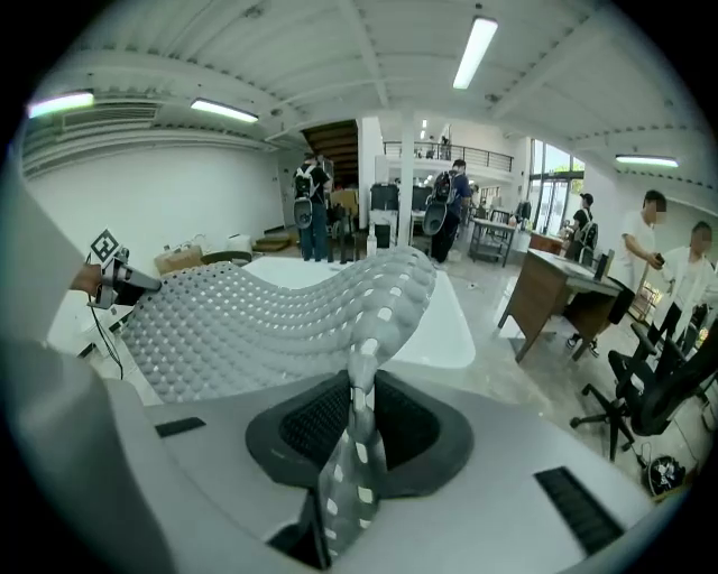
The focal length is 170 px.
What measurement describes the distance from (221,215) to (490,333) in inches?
186.82

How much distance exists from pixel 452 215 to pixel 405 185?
107.5cm

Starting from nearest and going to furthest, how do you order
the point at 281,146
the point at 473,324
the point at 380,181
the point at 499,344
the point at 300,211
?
the point at 499,344
the point at 473,324
the point at 300,211
the point at 281,146
the point at 380,181

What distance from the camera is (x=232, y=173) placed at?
8.819 feet

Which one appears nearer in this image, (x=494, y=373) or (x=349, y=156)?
(x=494, y=373)

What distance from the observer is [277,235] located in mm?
3902

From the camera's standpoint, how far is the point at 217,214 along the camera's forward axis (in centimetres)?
265.2

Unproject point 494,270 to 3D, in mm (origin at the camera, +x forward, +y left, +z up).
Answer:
(2425, -2239, 276)

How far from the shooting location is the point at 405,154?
240.1 cm

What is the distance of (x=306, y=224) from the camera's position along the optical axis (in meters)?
2.533

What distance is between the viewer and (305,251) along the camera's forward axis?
2.917 metres

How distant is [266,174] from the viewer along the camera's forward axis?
11.565 feet

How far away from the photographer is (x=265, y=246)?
3548mm

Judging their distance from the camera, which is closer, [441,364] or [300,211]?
[441,364]

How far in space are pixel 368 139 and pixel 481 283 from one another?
3.507 metres

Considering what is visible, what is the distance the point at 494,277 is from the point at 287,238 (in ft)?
13.914

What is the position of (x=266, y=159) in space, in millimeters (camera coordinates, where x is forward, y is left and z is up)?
(3360, 2451, 3265)

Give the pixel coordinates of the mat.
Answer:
(270, 314)
